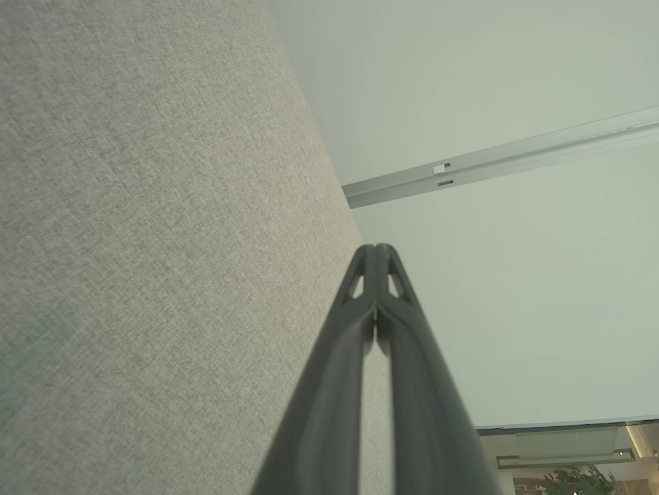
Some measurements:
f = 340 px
the spot at pixel column 581, row 314 depth estimate (cm): 77
the spot at pixel column 29, row 399 z-depth (cm): 11
more distant: the spot at pixel column 238, row 228 or the spot at pixel column 293, row 146: spot at pixel column 293, row 146
distance from camera to the spot at pixel column 338, row 203 (cm): 39
the spot at pixel column 482, row 304 z-depth (cm): 84
estimated 3D distance, the spot at pixel column 482, row 304 to the spot at pixel column 293, row 146 (cm): 73
